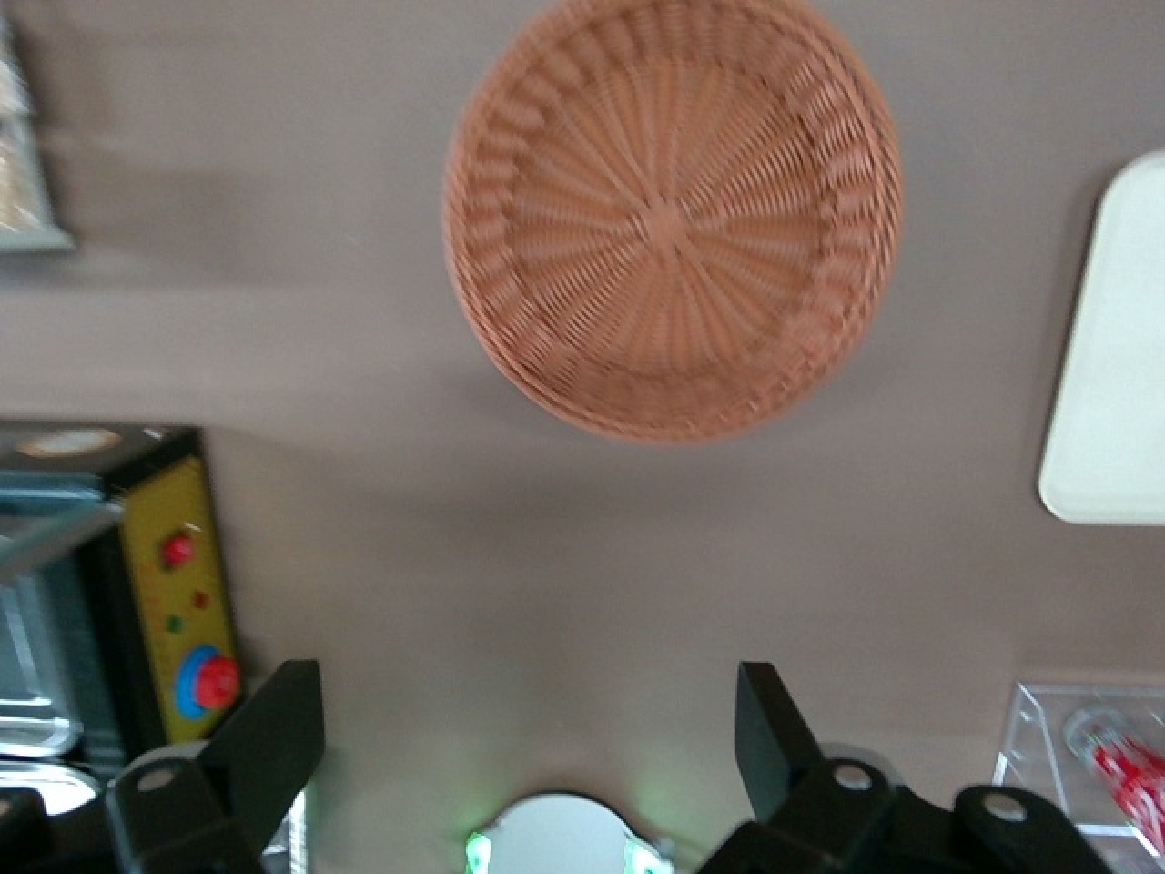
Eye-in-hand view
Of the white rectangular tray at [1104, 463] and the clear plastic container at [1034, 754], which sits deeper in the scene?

The clear plastic container.

